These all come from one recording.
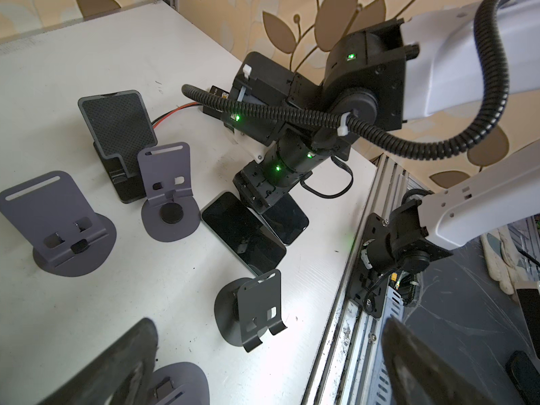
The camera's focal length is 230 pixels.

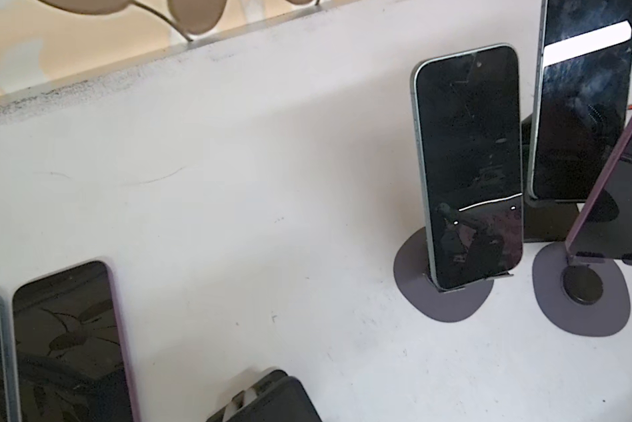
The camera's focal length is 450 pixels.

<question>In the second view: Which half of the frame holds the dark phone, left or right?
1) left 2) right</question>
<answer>2)</answer>
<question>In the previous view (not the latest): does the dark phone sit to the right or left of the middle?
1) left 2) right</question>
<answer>2)</answer>
